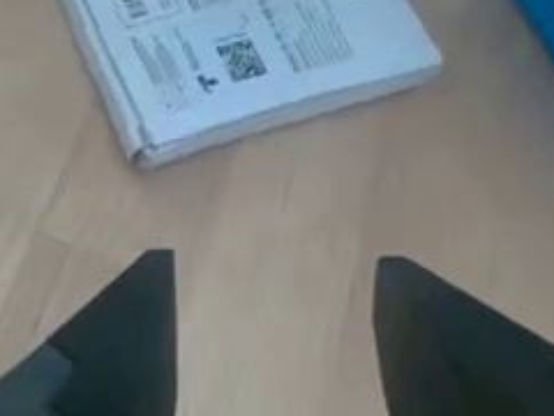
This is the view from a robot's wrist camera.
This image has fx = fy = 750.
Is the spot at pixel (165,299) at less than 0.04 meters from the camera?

No.

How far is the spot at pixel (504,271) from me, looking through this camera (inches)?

Around 10.3 inches.

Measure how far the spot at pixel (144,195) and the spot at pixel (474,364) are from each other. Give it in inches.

Around 6.1 inches.

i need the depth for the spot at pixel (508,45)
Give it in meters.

Around 0.305 meters.

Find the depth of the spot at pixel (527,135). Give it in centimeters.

Around 28.9 centimeters.

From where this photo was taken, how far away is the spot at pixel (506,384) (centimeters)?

Around 7.3 centimeters.

